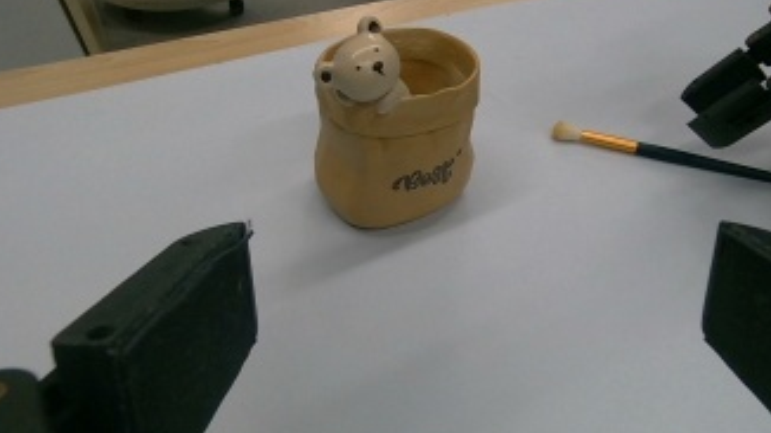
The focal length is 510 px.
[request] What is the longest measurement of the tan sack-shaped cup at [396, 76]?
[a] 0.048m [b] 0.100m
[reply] b
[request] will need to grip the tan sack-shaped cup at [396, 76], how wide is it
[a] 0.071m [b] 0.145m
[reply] a
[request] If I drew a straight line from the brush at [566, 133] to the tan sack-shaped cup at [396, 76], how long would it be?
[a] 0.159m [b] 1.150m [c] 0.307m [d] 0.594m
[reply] a
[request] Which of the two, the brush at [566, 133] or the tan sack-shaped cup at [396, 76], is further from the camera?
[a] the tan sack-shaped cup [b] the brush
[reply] b
